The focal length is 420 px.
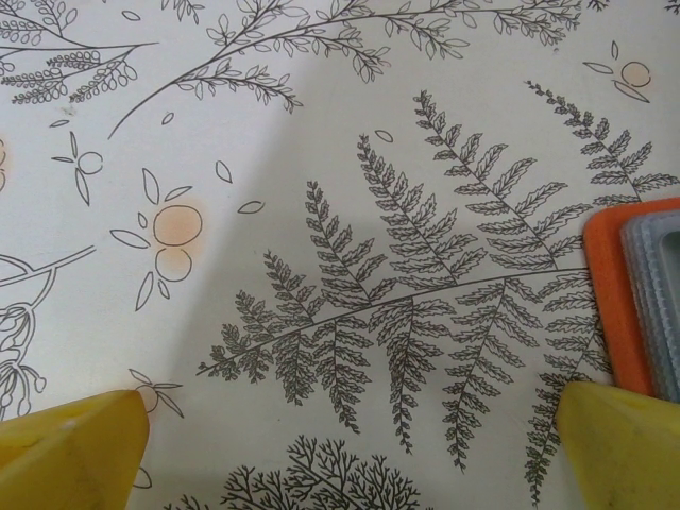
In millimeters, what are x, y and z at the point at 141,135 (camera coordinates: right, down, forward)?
(-54, -32, 111)

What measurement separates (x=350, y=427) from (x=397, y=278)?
1.46 inches

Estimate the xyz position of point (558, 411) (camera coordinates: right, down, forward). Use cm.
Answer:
(5.0, 3.6, 9.5)

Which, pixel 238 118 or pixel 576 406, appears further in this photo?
pixel 238 118

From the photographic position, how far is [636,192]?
0.338 feet

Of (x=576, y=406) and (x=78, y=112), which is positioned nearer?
(x=576, y=406)

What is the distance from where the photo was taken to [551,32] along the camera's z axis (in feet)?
0.363

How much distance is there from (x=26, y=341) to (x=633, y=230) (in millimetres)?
149

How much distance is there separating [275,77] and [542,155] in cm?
7.3

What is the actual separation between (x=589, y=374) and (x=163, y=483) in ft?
0.341

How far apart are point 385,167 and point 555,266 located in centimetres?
4.9

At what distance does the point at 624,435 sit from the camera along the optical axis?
73 millimetres

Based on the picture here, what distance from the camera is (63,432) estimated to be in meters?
0.071

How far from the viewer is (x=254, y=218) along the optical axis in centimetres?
10.6

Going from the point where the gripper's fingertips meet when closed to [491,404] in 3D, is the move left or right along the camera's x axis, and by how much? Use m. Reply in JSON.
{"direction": "right", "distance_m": 0.033}

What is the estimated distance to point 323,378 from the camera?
0.099 metres

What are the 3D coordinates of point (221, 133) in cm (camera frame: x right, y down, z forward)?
(-3.2, -3.3, 11.0)

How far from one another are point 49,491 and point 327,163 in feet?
0.282

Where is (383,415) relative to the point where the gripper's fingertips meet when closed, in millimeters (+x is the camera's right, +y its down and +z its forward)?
(7, 3, 4)

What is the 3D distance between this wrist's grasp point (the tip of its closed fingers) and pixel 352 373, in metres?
0.008

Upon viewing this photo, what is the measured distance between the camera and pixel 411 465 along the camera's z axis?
95 millimetres

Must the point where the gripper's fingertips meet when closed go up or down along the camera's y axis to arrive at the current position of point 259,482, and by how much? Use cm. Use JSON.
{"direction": "down", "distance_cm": 1.9}

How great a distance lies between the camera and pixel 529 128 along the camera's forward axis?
107 mm

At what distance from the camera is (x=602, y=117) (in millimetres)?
106
